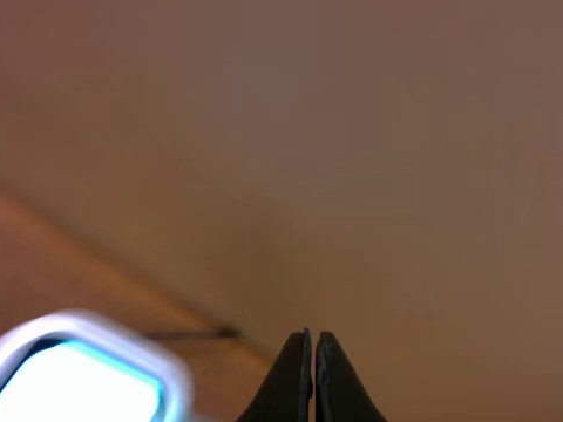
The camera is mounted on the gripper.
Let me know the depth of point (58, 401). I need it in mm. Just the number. 169
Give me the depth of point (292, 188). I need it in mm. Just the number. 227
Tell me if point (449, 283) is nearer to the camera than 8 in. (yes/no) No
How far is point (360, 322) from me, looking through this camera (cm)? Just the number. 30.5
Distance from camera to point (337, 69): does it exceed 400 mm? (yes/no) No
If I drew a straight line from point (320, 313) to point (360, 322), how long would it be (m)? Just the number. 0.034
